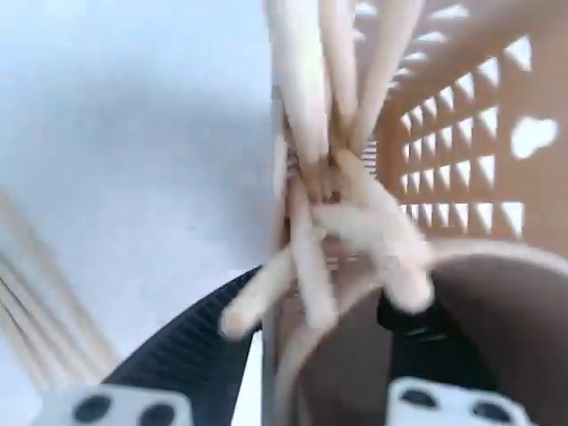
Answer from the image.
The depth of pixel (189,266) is 262 millimetres.
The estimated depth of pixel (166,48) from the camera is 274 millimetres.
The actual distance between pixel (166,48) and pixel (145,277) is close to 153 millimetres.
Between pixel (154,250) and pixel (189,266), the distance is 24 millimetres.
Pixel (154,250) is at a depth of 257 millimetres.
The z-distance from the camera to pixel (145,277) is 255 millimetres.
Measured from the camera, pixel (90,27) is 261 millimetres away.
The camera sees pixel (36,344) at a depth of 235 millimetres.
